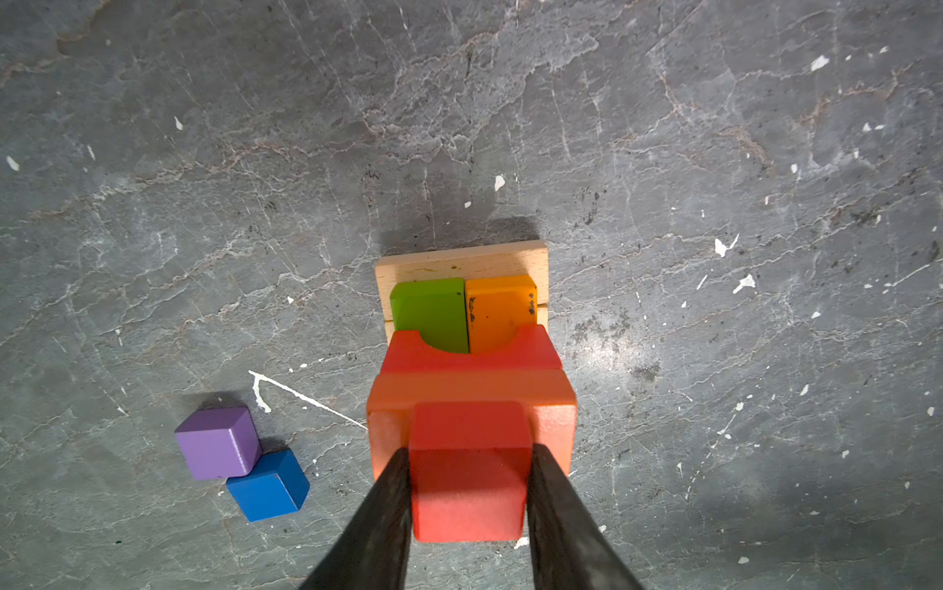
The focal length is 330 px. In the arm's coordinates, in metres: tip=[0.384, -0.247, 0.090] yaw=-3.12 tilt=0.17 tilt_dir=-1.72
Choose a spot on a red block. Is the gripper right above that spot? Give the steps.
Red block: at (469, 441)
Spot straight below the gripper: (468, 470)
Offset right in the image ≈ 0.000 m
Offset up in the image ≈ 0.018 m
Image right, in the arm's axes = (cos(yaw), sin(yaw)) = (cos(-3.12), sin(-3.12)) = (-1.000, -0.022)
Image up, in the arm's axes = (-sin(yaw), cos(yaw)) = (0.022, -1.000)
Move = offset right * image right + offset up * image up = 0.000 * (-1.000, -0.022) + 0.018 * (0.022, -1.000) = (0.000, -0.018) m
New position = tip + move = (0.384, -0.247) + (0.000, -0.018) = (0.384, -0.265) m
Length of the move = sqrt(0.000^2 + (-0.018)^2) = 0.018 m
Lined up (within 0.02 m)? 0.018 < 0.02, so yes
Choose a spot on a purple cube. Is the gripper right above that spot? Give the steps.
Purple cube: at (217, 439)
Spot straight below the gripper: (468, 470)
Offset right in the image ≈ -0.124 m
Offset up in the image ≈ -0.044 m, after correcting for the viewing angle (in raw pixels, the point is above the landing spot)
Image right, in the arm's axes = (cos(yaw), sin(yaw)) = (cos(-3.12), sin(-3.12)) = (-1.000, -0.022)
Image up, in the arm's axes = (-sin(yaw), cos(yaw)) = (0.022, -1.000)
Move = offset right * image right + offset up * image up = -0.124 * (-1.000, -0.022) + (-0.044) * (0.022, -1.000) = (0.123, 0.047) m
New position = tip + move = (0.384, -0.247) + (0.123, 0.047) = (0.507, -0.200) m
Length of the move = sqrt(0.123^2 + 0.047^2) = 0.132 m
Lined up (within 0.02 m)? 0.132 >= 0.02, so no
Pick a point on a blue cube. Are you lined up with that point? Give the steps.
Blue cube: at (270, 492)
Spot straight below the gripper: (468, 470)
Offset right in the image ≈ -0.105 m
Offset up in the image ≈ -0.080 m
Image right, in the arm's axes = (cos(yaw), sin(yaw)) = (cos(-3.12), sin(-3.12)) = (-1.000, -0.022)
Image up, in the arm's axes = (-sin(yaw), cos(yaw)) = (0.022, -1.000)
Move = offset right * image right + offset up * image up = -0.105 * (-1.000, -0.022) + (-0.080) * (0.022, -1.000) = (0.103, 0.082) m
New position = tip + move = (0.384, -0.247) + (0.103, 0.082) = (0.487, -0.165) m
Length of the move = sqrt(0.103^2 + 0.082^2) = 0.132 m
Lined up (within 0.02 m)? 0.132 >= 0.02, so no
